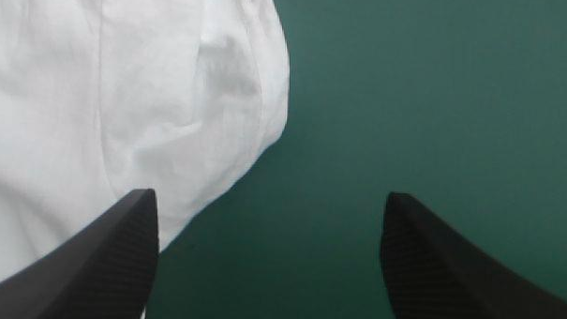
Input: Is the gap between the fingertips and the white T-shirt seen at (128, 55) smaller than 20 cm? Yes or no?
Output: Yes
